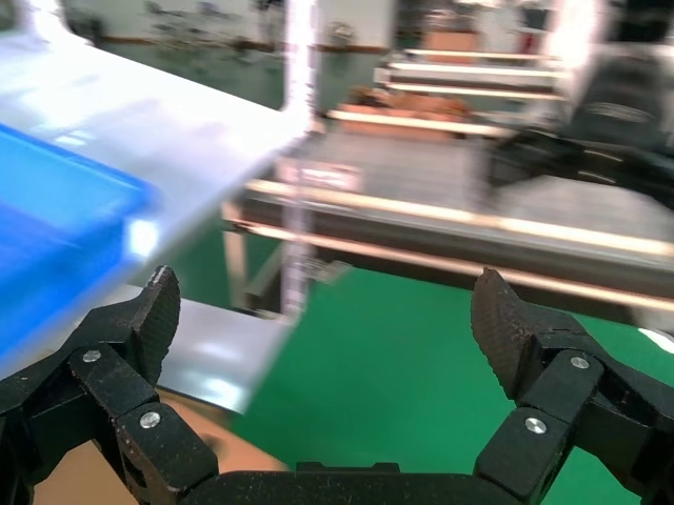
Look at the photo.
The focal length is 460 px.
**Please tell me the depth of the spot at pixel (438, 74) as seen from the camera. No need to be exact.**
8 feet

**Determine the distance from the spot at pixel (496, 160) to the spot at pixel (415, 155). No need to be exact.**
4 feet

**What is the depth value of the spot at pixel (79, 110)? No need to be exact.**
2 feet

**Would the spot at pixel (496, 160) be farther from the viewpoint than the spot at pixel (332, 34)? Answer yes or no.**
No

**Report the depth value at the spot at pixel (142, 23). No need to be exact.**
17 feet

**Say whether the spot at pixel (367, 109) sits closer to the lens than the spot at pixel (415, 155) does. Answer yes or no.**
No

